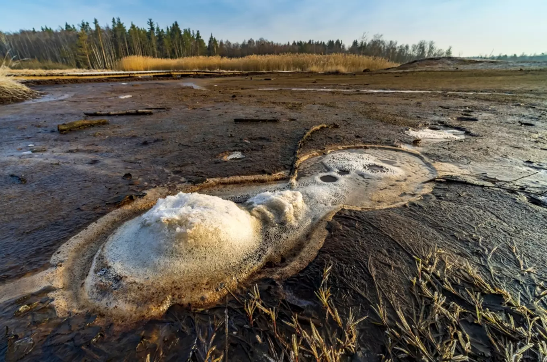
- What does the ice patch @ column 436, row 134 measure lengthwise?
- I'd guess 0.7 m.
